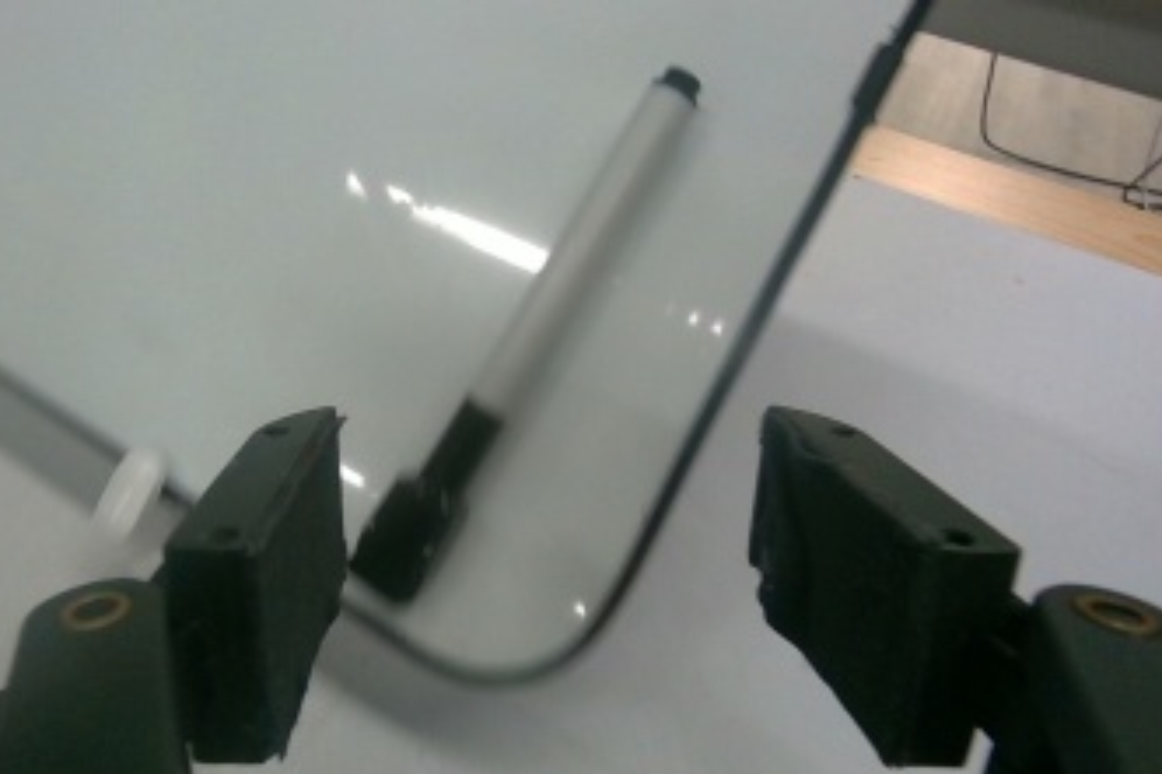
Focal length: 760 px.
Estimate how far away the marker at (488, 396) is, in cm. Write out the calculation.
Actual size ~ 12.3 cm
Endpoints: (375, 586), (683, 73)
Size in pixels = sqrt((683 - 375)**2 + (586 - 73)**2) = 598 px
Distance = focal length * actual size / size in pixels = 760 * 12.3 / 598 = 15.6 cm
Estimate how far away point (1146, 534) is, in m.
0.23
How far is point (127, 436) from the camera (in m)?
0.19
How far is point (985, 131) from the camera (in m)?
1.71
